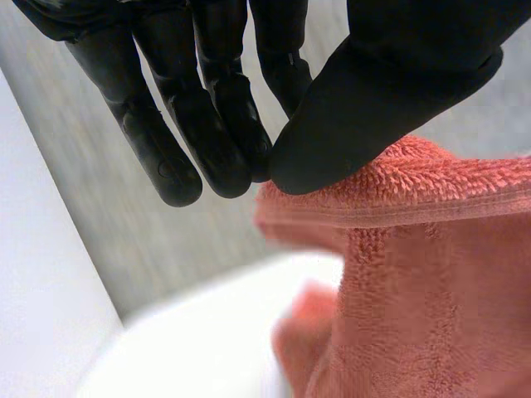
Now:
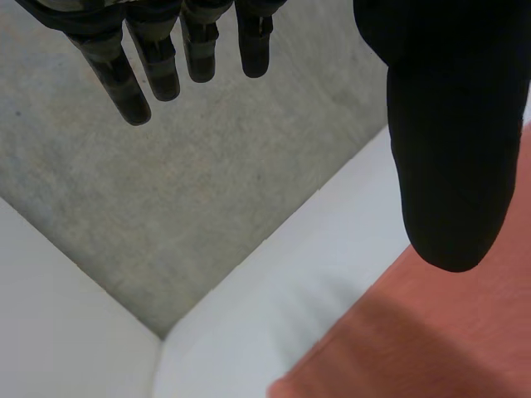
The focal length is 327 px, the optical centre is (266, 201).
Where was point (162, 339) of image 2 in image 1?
[123, 320]
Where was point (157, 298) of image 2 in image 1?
[133, 283]
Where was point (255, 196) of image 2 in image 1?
[254, 226]
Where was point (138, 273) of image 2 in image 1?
[126, 254]
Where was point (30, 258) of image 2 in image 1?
[41, 209]
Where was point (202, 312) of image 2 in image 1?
[166, 311]
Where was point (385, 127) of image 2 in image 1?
hidden
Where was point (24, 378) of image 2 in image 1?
out of view
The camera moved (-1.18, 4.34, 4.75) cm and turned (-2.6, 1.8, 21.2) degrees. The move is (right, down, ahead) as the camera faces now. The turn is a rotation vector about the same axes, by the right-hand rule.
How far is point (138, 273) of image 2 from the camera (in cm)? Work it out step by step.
Same point in image 1: (126, 254)
Lens distortion: small
Corrected for the turn = (126, 254) rotated by (2.6, -1.8, -21.2) degrees = (142, 289)
Shift in y = 289 - 273 = 16 px
Pixels from centre = 289 - 201 = 88 px
Depth = (focal length * move down - pixels from centre * move ahead) / shift = (327 * 4.34 - 88 * 4.75) / 16 = (1419.18 - 418) / 16 = 1001.18 / 16 = 62.6 cm
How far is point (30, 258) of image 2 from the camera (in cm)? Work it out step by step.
Same point in image 1: (41, 209)
Lens distortion: small
Corrected for the turn = (41, 209) rotated by (2.6, -1.8, -21.2) degrees = (43, 279)
Shift in y = 279 - 258 = 21 px
Pixels from centre = 279 - 201 = 78 px
Depth = (focal length * move down - pixels from centre * move ahead) / shift = (327 * 4.34 - 78 * 4.75) / 21 = (1419.18 - 370.5) / 21 = 1048.68 / 21 = 49.9 cm
